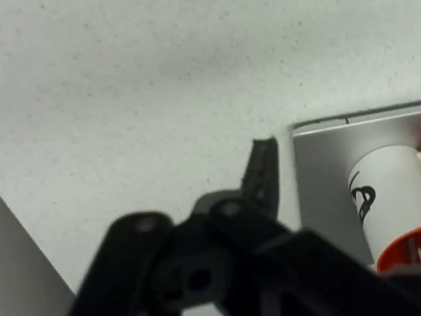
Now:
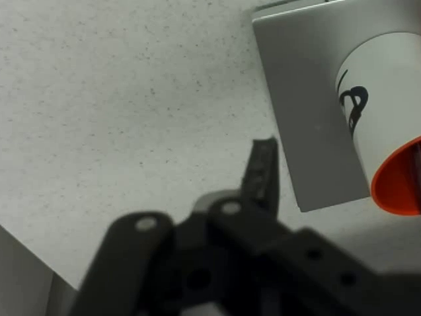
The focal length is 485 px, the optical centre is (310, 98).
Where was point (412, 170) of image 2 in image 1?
[405, 251]
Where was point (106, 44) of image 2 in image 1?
[181, 146]
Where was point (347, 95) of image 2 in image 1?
[358, 191]
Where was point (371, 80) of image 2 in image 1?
[377, 181]
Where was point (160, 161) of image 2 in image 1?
hidden
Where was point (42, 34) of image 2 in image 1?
[138, 138]
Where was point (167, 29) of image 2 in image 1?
[228, 137]
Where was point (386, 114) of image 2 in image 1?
[389, 211]
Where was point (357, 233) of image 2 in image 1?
hidden
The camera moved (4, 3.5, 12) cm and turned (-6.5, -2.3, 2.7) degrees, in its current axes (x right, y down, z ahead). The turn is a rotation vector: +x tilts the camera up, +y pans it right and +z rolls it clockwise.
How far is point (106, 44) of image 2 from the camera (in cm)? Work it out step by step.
Same point in image 1: (181, 146)
Lens distortion: small
With the camera's turn undone = (181, 146) rotated by (6.5, 2.3, -2.7) degrees = (203, 96)
Parallax in x = 203 - 106 = 97 px
Pixels from centre = 203 - 310 = -107 px
Depth = (focal length · move right - pixels from centre · move ahead) / parallax = (485 · 4 - (-107) · 12) / 97 = (1940 - (-1284)) / 97 = 3224 / 97 = 33.2 cm
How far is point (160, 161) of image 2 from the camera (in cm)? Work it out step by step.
Same point in image 1: hidden, so can't triangulate
Depth by eye ≈ 41.4 cm
